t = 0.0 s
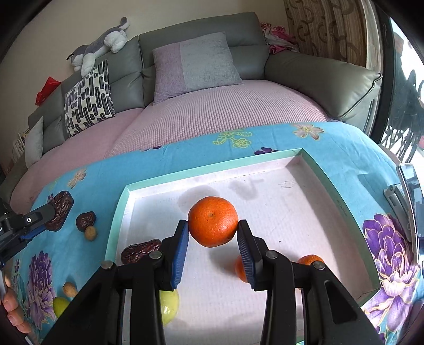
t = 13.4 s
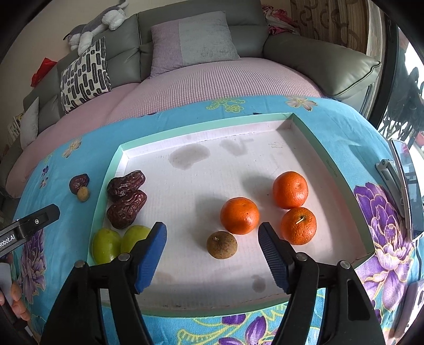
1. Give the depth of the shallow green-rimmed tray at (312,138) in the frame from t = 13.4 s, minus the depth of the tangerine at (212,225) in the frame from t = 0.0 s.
8.0 centimeters
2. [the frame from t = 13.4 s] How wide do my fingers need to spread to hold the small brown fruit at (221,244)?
2.6 centimeters
